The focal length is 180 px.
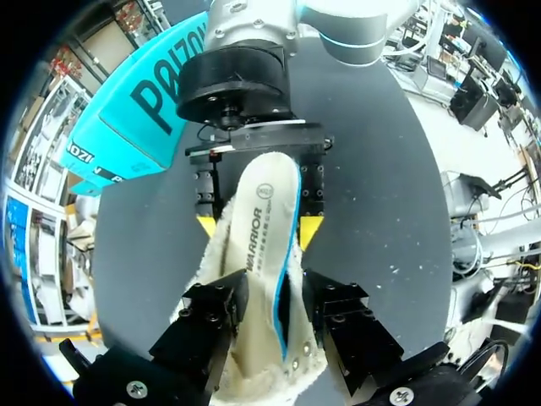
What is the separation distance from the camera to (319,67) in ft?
0.852

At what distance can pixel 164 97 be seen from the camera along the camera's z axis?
0.648 feet

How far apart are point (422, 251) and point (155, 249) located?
34.8cm

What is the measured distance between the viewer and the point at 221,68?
6.3 centimetres

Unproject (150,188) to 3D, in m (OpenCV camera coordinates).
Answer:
(-0.204, -0.032, 0.240)

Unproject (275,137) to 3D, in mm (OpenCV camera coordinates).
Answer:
(0, -54, 130)

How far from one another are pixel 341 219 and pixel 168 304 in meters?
0.247

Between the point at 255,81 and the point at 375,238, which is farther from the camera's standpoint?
the point at 375,238

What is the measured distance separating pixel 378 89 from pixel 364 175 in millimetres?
194

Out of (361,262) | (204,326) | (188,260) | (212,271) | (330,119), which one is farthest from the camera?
(330,119)

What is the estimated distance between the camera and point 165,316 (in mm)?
181

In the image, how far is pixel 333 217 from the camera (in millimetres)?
184

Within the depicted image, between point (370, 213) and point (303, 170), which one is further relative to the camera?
point (370, 213)

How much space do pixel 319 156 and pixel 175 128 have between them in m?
0.242

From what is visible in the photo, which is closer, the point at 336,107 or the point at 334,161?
the point at 334,161

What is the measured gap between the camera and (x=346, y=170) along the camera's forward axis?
195 millimetres

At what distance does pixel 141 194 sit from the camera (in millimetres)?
242

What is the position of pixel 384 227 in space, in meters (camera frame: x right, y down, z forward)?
(0.120, 0.021, 0.171)

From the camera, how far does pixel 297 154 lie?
138mm

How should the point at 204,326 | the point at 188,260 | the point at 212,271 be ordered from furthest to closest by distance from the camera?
the point at 188,260
the point at 212,271
the point at 204,326

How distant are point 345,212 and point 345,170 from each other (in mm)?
51

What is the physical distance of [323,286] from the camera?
0.285 feet

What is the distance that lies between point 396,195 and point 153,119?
33.6cm
